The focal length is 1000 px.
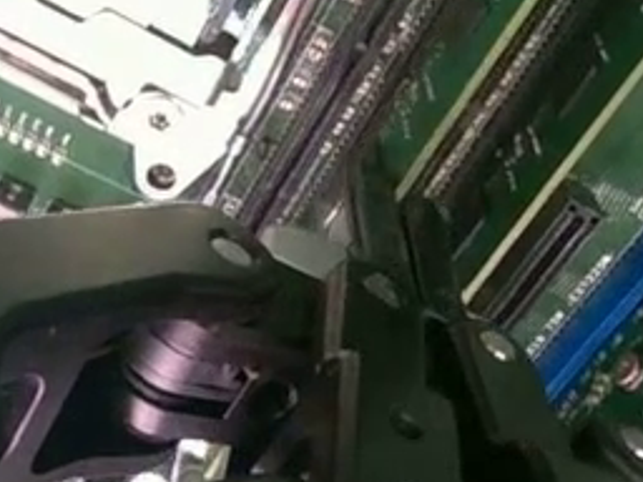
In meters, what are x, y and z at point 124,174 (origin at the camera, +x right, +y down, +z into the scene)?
(-0.037, -0.012, 0.185)

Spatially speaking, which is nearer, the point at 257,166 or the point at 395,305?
the point at 395,305

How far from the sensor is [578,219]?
181mm

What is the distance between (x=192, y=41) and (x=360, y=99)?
0.031m

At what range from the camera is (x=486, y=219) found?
0.560 feet

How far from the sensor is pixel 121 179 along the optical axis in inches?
7.31

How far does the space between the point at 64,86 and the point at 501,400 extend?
9.6cm

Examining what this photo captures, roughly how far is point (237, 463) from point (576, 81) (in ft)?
0.273

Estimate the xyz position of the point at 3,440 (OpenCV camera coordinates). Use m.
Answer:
(-0.031, 0.020, 0.096)

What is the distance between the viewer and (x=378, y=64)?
17.2 cm

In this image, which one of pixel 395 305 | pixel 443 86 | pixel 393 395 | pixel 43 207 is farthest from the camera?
pixel 43 207

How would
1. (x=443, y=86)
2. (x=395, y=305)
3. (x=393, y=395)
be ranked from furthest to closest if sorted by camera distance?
(x=443, y=86), (x=395, y=305), (x=393, y=395)

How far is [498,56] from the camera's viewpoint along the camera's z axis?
154 mm

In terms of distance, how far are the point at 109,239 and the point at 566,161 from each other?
0.244ft

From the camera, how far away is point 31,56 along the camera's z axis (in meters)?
0.170

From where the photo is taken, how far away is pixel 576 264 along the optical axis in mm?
191

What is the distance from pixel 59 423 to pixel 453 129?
96mm

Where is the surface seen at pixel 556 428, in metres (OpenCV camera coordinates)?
(0.028, 0.022, 0.119)

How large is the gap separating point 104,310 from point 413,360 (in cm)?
3.6

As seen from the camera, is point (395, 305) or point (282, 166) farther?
point (282, 166)

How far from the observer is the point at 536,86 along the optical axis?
0.170m

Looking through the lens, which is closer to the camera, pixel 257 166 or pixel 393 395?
pixel 393 395

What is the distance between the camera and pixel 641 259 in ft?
0.603
